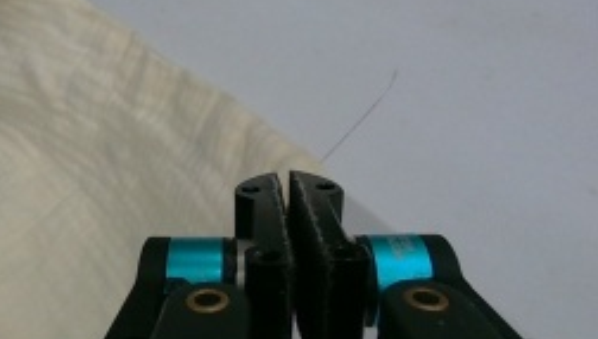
Between the point at column 551, row 188 and the point at column 48, row 50, the one that lies farther from the camera is the point at column 48, row 50.
The distance from the point at column 84, row 276 to the point at column 518, row 98 is 0.19 metres.
Of the point at column 86, row 228 and the point at column 404, row 335, the one with the larger depth is the point at column 86, row 228.
Along the camera's viewing axis, the point at column 84, row 276 is 0.20 metres out.
The point at column 188, row 309 lies at roughly 0.07 metres from the camera.
Between the point at column 86, row 228 and the point at column 551, row 188, the distance is 0.18 metres.
The distance from the camera to the point at column 518, row 98 comes out to 0.22 metres.
